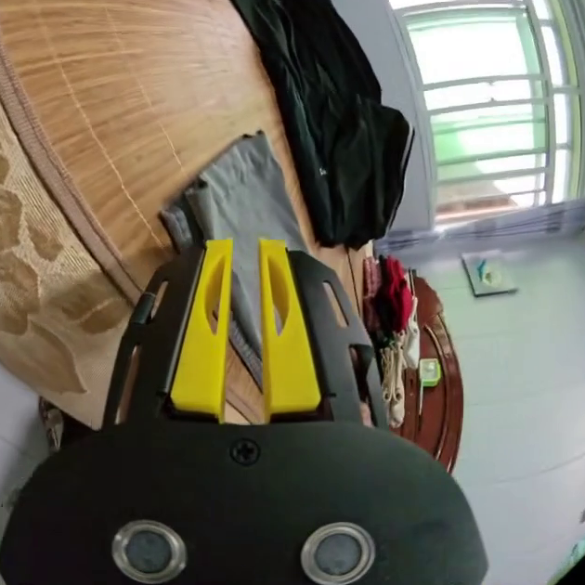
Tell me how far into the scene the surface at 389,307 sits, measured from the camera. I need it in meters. 1.971 m.
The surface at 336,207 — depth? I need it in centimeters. 92.1 cm.
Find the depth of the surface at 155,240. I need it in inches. 10.5 in.
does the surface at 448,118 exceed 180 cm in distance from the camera Yes.
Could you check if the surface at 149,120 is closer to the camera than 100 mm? No.
